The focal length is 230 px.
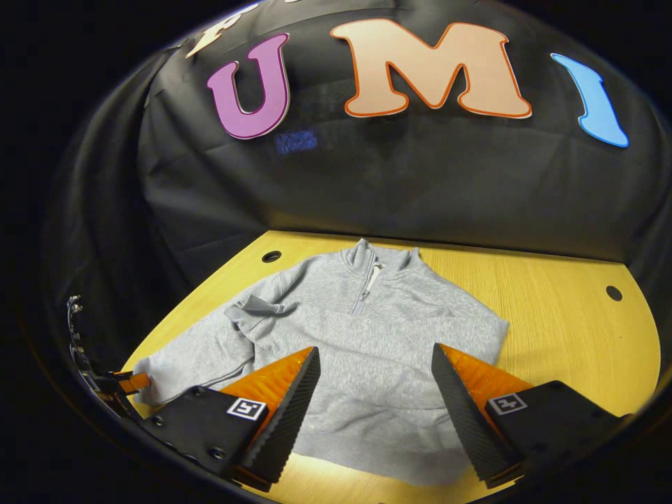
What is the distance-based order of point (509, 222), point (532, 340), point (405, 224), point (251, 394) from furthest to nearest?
point (405, 224) → point (509, 222) → point (532, 340) → point (251, 394)

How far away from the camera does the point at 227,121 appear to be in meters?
0.462

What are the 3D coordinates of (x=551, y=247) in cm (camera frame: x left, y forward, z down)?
(-50.6, 35.0, -1.7)

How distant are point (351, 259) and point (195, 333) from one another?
38.7 cm

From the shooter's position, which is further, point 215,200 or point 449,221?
point 215,200

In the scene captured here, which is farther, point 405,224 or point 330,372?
point 405,224

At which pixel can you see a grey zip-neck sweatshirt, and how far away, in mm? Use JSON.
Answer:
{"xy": [381, 318], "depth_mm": 339}

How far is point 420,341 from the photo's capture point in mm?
267

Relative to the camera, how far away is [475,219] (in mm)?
417

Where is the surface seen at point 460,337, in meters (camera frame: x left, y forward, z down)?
(-0.159, 0.243, 0.128)

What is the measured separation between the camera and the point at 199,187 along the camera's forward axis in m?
0.627

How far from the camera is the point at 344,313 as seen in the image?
36.6 centimetres

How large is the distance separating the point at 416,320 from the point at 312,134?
0.472m

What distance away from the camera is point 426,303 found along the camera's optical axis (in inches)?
13.03

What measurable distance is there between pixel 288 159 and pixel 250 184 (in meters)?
0.154

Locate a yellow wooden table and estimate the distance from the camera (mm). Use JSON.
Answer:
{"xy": [556, 315], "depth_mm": 236}

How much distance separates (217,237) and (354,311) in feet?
2.025

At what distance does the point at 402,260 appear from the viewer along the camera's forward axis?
43.1cm

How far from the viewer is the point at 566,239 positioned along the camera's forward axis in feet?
1.034
